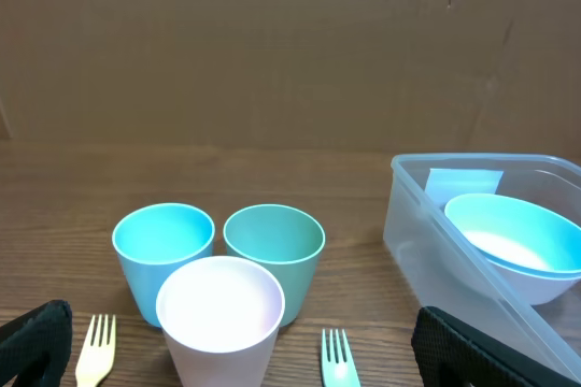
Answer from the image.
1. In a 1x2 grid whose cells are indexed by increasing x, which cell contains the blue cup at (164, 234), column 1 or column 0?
column 0
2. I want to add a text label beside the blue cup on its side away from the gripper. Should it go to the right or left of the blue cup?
left
